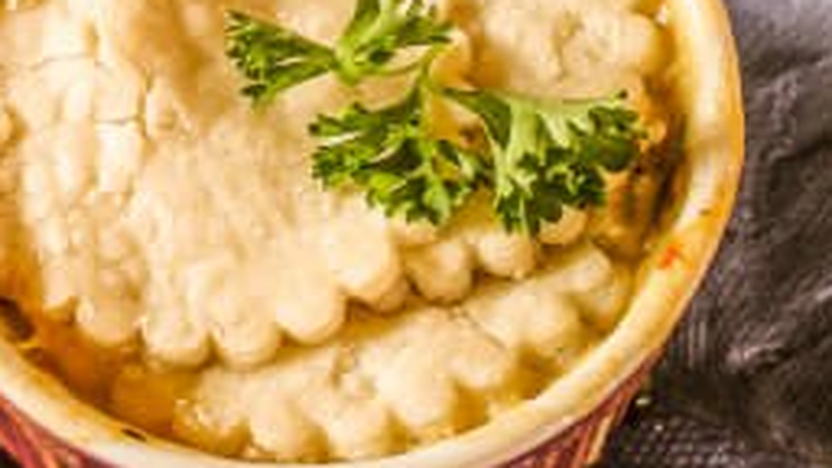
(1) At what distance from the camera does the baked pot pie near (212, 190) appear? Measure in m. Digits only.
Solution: 0.409
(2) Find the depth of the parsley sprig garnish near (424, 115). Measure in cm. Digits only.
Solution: 40.5
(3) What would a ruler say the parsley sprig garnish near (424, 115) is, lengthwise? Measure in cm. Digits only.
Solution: 4.6
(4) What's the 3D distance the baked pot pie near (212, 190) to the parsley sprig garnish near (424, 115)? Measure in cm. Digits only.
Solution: 2.6
